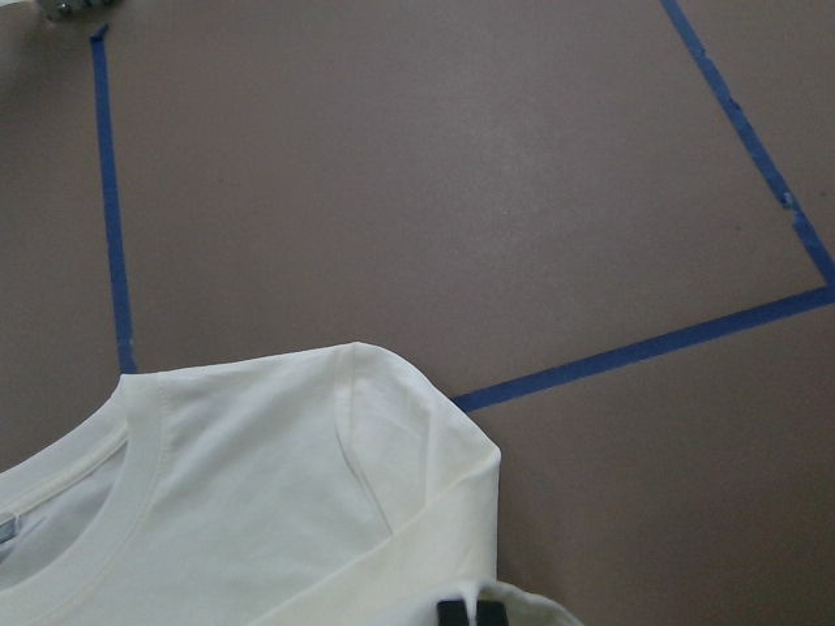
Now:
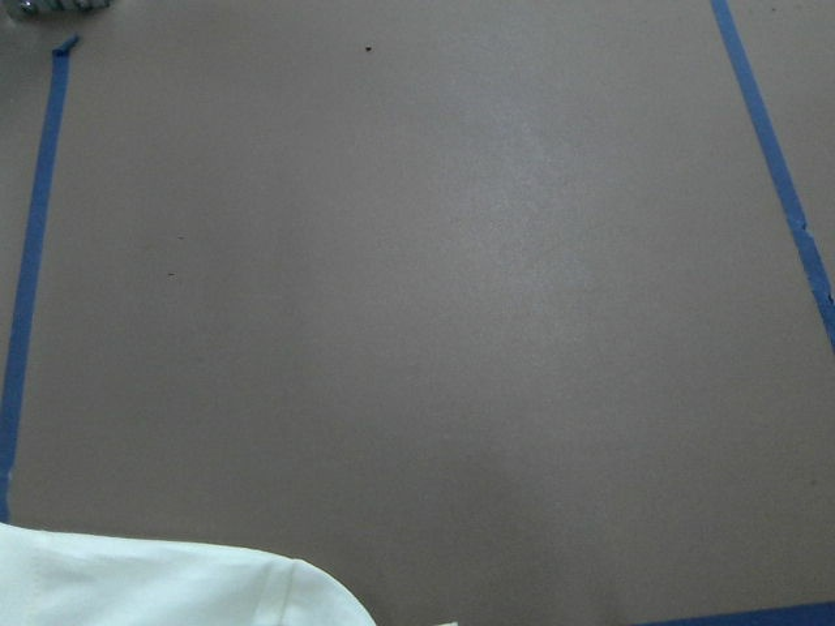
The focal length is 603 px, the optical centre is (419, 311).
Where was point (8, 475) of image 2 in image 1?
[130, 342]
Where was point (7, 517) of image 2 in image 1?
[135, 369]
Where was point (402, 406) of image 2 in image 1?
[416, 234]
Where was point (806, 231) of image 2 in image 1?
[708, 53]
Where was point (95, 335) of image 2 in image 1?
[171, 231]
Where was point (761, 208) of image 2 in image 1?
[669, 43]
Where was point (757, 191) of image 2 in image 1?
[664, 31]
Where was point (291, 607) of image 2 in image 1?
[358, 378]
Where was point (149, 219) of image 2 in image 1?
[194, 143]
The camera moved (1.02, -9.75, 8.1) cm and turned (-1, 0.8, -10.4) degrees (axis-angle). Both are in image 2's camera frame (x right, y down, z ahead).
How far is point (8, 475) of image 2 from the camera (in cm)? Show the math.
Match in image 1: (130, 342)
Lens distortion: small
With the camera's turn undone = (130, 342) rotated by (1, -0.8, 10.4) degrees = (120, 278)
Parallax in y = 278 - 475 = -197 px
Pixels from centre = 278 - 311 = -33 px
Depth = (focal length * move down - pixels from centre * move ahead) / parallax = (603 * (-9.75) - (-33) * 8.1) / (-197) = (-5879.25 - (-267.3)) / (-197) = -5611.95 / (-197) = 28.5 cm
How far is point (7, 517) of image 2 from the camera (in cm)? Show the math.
Match in image 1: (135, 369)
Lens distortion: small
With the camera's turn undone = (135, 369) rotated by (1, -0.8, 10.4) degrees = (120, 306)
Parallax in y = 306 - 517 = -211 px
Pixels from centre = 306 - 311 = -5 px
Depth = (focal length * move down - pixels from centre * move ahead) / parallax = (603 * (-9.75) - (-5) * 8.1) / (-211) = (-5879.25 - (-40.5)) / (-211) = -5838.75 / (-211) = 27.7 cm
